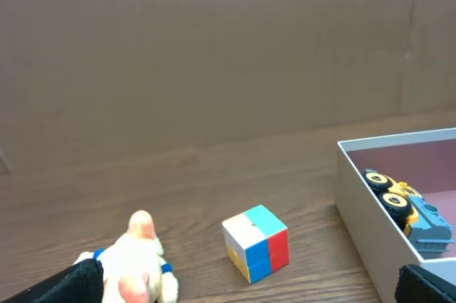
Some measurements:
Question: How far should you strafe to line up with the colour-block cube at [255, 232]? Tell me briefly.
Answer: 0.005 m to the right.

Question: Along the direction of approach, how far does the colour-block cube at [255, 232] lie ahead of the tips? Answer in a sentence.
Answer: I'd say 0.163 m.

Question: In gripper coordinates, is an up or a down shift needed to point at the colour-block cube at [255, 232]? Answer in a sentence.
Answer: Shift down.

